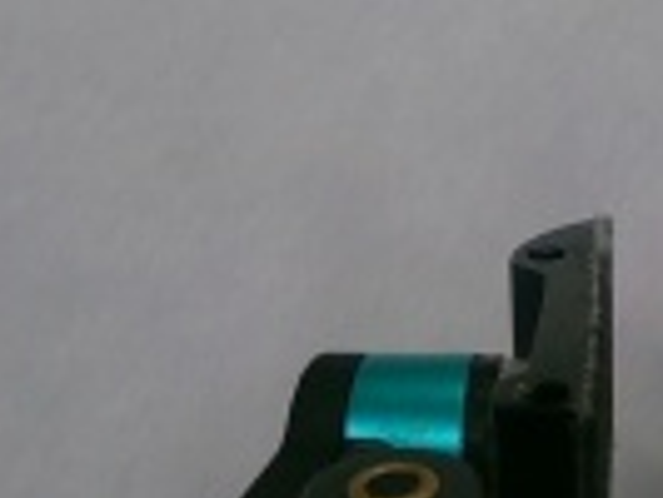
> Which has the larger distance to the camera, the surface at (117, 226) or the surface at (276, 390)?
the surface at (117, 226)
> Which has the lower depth value, the surface at (92, 112) or the surface at (496, 440)?
the surface at (496, 440)
> Tell me if the surface at (520, 122) is nearer to the camera than 20 cm.
yes
> How far away from the viewer does the surface at (446, 67) sit, in centimeters?
17.1 cm
> What's the depth to the surface at (321, 256), in centimeters?
15.6 cm
